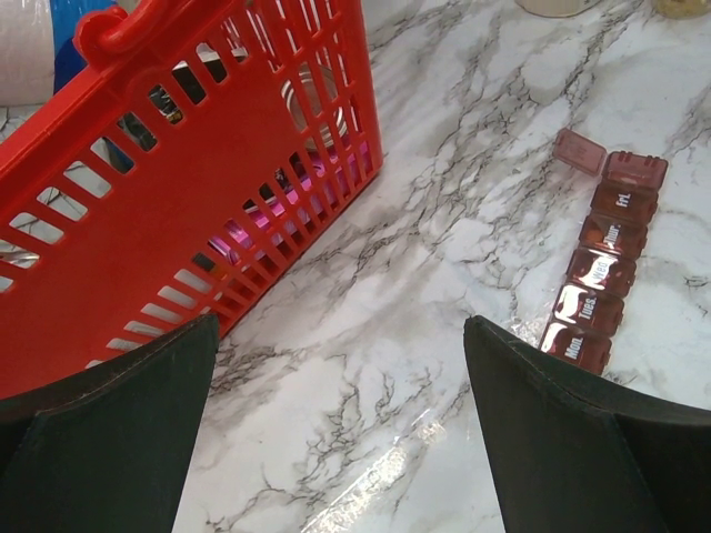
Looking at point (520, 29) and the lid @ (579, 150), what sits nearer the lens is the lid @ (579, 150).
Point (148, 66) sits 0.176 metres from the camera.
The camera sees point (666, 243) at a depth of 0.308 metres.
From the viewpoint of this photo, point (364, 293) is 0.359 metres away.
A string stretched from the lid @ (579, 150) to point (364, 293) would measure 0.196 metres.
Given point (674, 310) and point (409, 222), the farther one from the lens is point (409, 222).
Judging by eye, point (488, 250) is 0.344 metres from the camera.
